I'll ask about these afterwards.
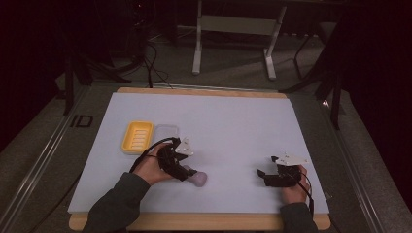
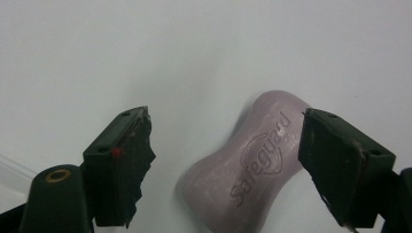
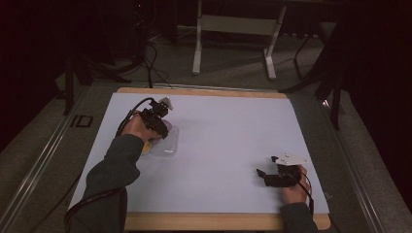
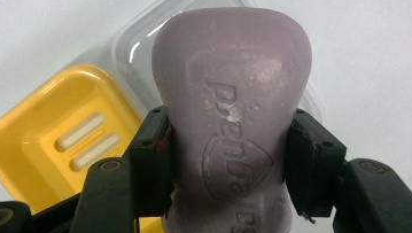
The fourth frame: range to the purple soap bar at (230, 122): 0.07 meters
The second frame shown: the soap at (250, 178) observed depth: 0.13 meters
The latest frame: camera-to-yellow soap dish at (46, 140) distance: 0.17 meters
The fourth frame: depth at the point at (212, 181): 0.08 meters
